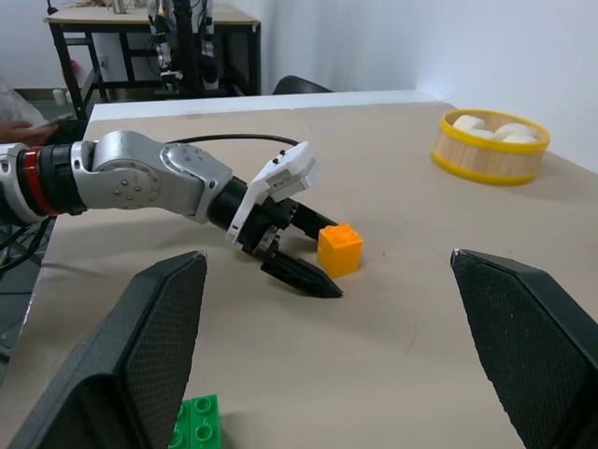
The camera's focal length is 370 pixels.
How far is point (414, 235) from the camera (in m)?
0.413
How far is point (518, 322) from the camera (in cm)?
7.4
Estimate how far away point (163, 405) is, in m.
0.070
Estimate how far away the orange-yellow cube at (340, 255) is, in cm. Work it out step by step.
Actual size ~ 4.9 cm
Endpoints: (340, 224), (340, 276)
Size in pixels = 276 - 224 = 52 px
Distance from the camera = focal length * actual size / size in pixels = 370 * 4.9 / 52 = 34.9 cm
